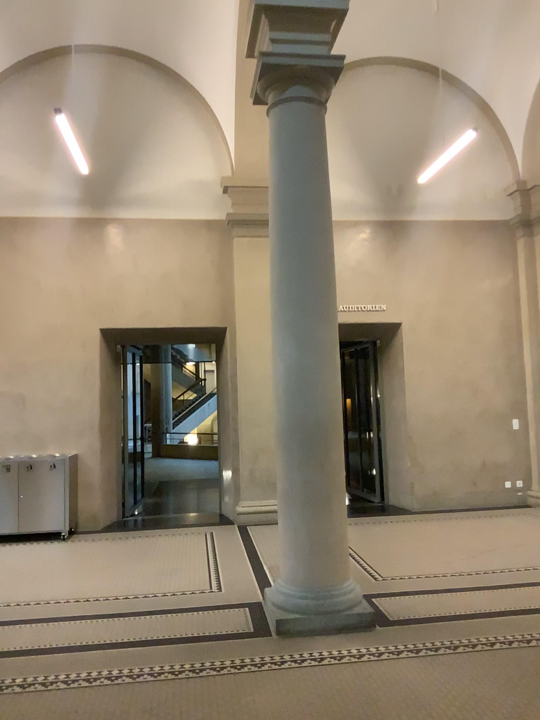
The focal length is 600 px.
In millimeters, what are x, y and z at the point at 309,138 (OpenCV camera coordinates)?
(315, -1665, 4637)

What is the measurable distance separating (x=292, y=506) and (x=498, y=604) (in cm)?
170

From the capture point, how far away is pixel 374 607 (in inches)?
177

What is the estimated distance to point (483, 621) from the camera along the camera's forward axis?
4.16 m

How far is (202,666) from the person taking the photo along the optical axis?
361 centimetres

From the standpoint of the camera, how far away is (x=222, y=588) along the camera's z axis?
16.4 feet

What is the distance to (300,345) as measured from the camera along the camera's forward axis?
4453 millimetres

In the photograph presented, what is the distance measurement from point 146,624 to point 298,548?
3.94ft

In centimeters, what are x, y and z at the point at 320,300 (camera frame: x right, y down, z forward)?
(39, -38, 447)

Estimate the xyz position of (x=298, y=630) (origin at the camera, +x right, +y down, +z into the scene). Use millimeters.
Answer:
(201, 1902, 4086)

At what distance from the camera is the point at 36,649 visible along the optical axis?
12.5 ft

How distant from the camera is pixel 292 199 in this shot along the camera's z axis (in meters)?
4.57

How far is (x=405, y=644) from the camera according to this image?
3801mm

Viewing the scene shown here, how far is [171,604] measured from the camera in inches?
181
